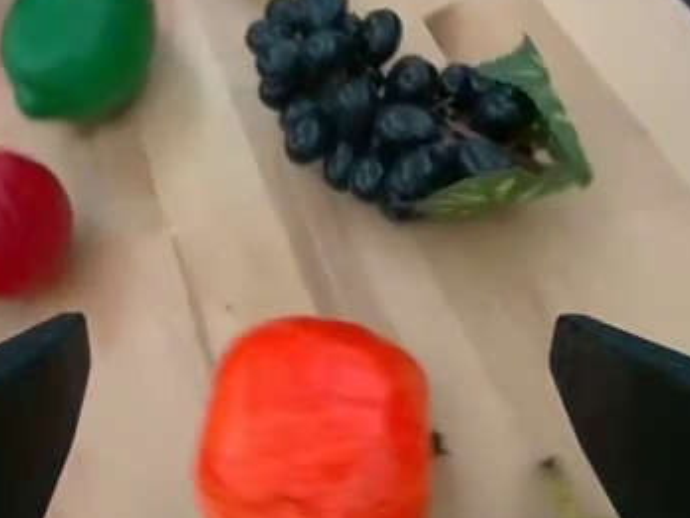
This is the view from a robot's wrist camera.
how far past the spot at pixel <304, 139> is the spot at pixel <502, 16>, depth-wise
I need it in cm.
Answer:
4.4 cm
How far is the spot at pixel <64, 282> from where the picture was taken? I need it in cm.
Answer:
27.5 cm
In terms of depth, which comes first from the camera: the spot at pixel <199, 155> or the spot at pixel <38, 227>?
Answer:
the spot at pixel <38, 227>
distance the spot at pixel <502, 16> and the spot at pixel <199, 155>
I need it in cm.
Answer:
14.8 cm
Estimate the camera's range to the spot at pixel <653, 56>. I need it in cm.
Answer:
26.8 cm
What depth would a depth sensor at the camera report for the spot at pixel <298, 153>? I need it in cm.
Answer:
24.6 cm
